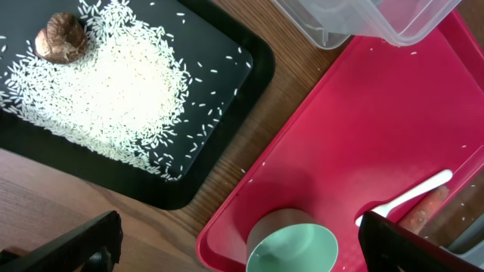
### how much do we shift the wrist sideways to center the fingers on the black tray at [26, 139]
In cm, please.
Close to 19.4 centimeters left.

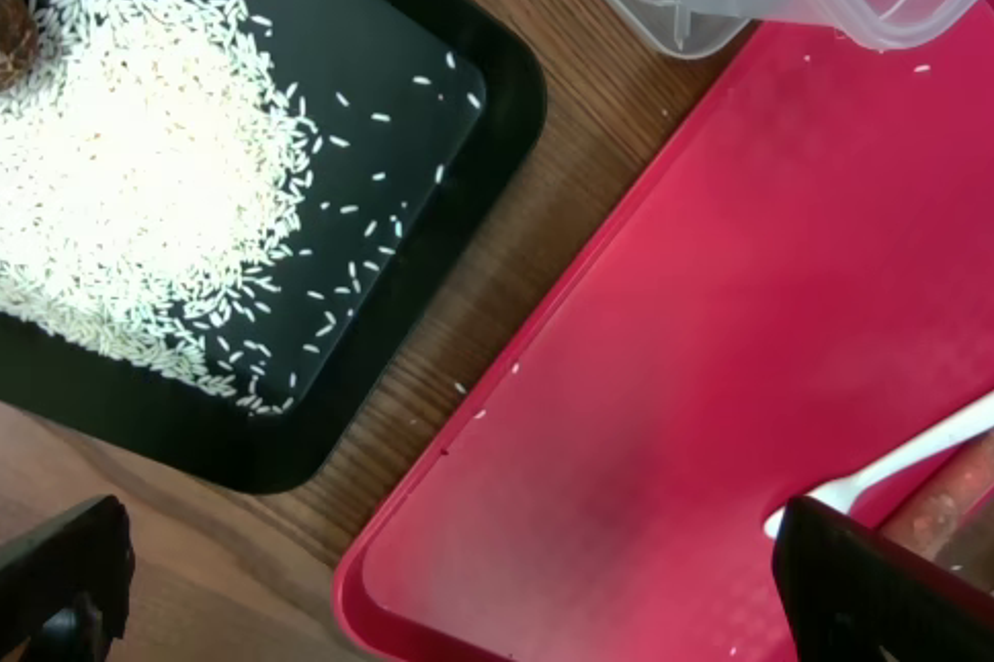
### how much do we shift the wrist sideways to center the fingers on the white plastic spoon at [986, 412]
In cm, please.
Close to 28.7 centimeters right.

